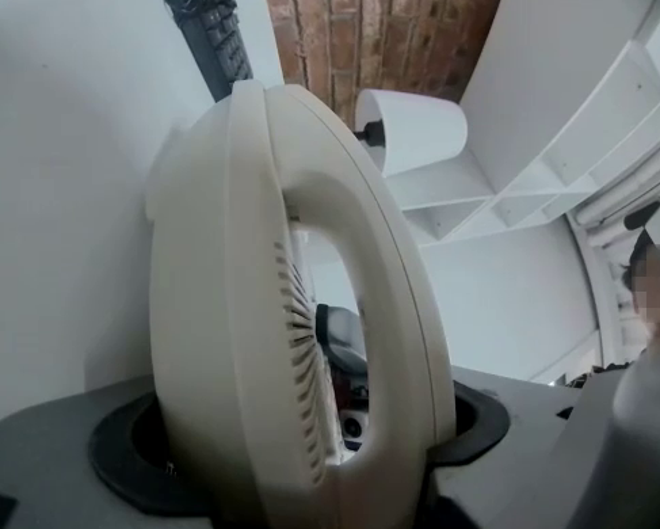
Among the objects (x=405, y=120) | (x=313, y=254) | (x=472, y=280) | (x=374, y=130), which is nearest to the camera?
(x=405, y=120)

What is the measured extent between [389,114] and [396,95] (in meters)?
0.055

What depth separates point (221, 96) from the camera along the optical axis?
0.559 ft

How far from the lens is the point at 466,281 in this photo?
835 millimetres

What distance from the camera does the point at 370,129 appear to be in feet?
1.056

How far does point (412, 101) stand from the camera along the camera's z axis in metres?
0.273

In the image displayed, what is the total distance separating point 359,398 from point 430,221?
0.676 m

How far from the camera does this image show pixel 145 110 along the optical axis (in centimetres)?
9.0

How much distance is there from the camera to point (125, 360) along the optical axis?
0.077 metres

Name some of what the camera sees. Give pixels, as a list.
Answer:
- cream handset [259,324]

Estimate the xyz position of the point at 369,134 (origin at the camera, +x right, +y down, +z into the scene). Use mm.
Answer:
(73, -226, 327)

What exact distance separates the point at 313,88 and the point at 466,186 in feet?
1.336

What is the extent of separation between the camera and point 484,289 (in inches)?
32.62

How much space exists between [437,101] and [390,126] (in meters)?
0.128

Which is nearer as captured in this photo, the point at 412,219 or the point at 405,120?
the point at 405,120

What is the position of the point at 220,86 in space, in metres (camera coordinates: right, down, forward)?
(-0.110, -0.192, 0.159)

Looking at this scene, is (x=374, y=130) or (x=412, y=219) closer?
(x=374, y=130)

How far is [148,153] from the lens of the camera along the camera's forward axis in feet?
0.330
